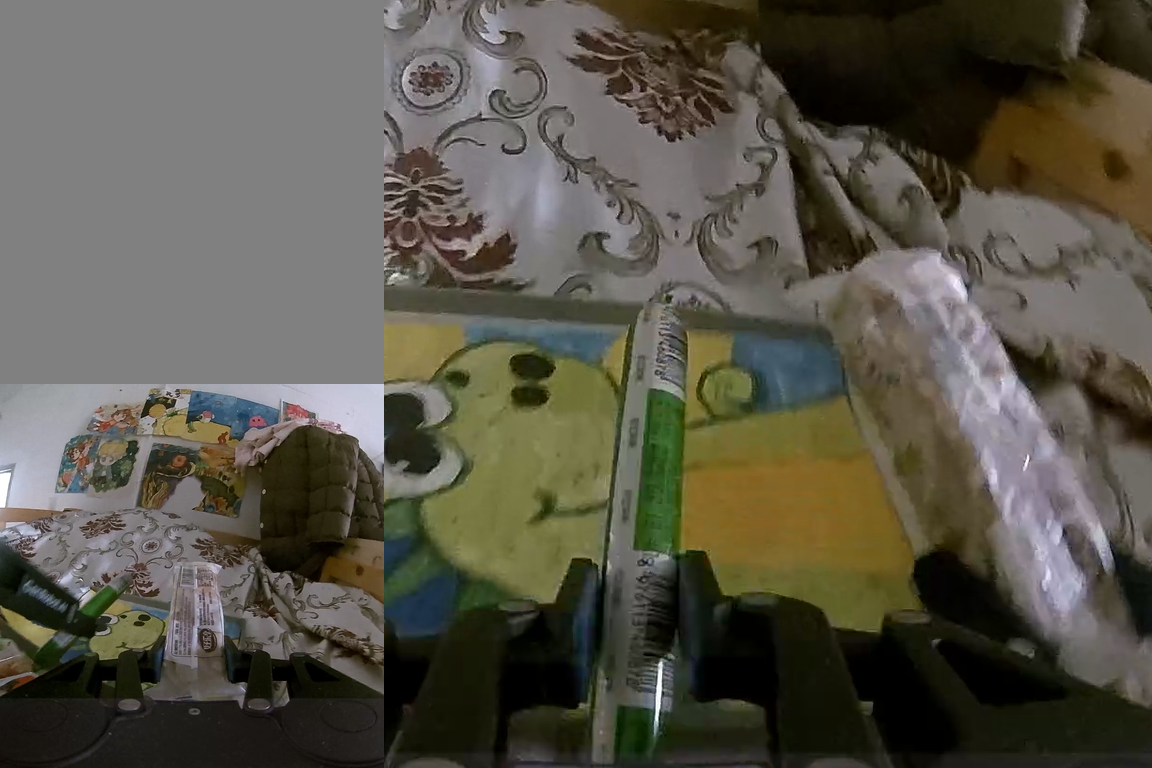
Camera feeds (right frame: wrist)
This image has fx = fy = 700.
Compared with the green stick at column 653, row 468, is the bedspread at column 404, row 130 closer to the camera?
Nope
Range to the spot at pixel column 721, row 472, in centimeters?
33.2cm
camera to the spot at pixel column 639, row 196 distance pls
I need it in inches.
20.0in
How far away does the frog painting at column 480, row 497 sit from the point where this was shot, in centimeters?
28.1cm
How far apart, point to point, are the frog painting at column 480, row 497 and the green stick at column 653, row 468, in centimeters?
15.8cm
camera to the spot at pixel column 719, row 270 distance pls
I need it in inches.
19.4in
